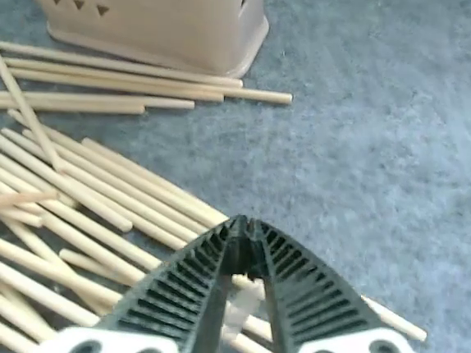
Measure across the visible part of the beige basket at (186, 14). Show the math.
Real span: about 13.9 cm
Edges: (48, 18), (265, 18)
Apparent span = 265 - 48 = 217 px
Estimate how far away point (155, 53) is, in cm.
23.3
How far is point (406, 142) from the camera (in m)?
0.211
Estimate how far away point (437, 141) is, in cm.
21.3
